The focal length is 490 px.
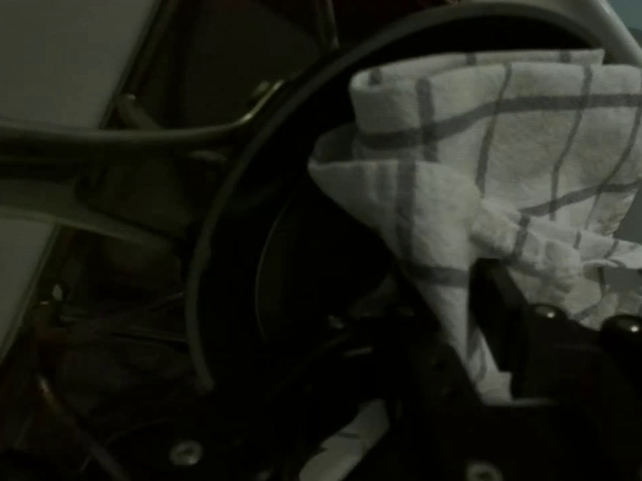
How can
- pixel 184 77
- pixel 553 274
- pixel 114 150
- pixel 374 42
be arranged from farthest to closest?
pixel 184 77 > pixel 553 274 > pixel 374 42 > pixel 114 150

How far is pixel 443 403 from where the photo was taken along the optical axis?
8.4 cm

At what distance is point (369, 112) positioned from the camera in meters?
0.136

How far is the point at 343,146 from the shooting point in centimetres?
15.2

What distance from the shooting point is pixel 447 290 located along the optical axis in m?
0.146

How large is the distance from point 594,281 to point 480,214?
0.071 meters

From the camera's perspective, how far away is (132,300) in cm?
26.3

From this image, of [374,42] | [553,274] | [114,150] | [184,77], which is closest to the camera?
[114,150]

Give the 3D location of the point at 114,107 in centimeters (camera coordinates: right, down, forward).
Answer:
(-8.0, -5.2, 19.8)

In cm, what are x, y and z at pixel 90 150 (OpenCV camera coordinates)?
(-5.0, -2.0, 11.2)

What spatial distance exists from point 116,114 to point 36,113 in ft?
0.087

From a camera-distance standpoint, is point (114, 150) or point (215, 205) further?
point (215, 205)

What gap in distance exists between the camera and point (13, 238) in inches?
8.36

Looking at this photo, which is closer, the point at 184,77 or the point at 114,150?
the point at 114,150

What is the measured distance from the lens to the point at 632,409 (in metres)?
0.081

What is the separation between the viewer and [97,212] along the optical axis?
4.84 inches

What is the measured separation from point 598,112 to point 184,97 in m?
0.159

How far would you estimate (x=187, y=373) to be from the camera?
29.9 centimetres

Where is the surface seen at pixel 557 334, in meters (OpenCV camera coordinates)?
(0.057, 0.022, 0.113)

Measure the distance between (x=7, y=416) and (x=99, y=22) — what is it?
0.668 ft

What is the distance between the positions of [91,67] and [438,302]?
0.496 feet
